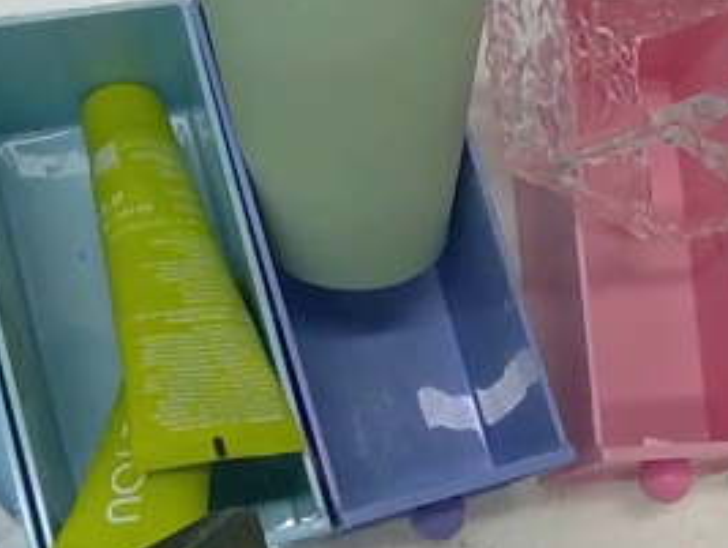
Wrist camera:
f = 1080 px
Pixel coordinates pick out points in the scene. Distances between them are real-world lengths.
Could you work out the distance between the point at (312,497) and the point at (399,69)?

0.119 m

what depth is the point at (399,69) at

0.287 m

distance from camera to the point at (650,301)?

0.410 m

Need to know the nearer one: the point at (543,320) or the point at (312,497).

the point at (312,497)

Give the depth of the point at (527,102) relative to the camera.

0.328 m

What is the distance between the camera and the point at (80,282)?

0.385 m

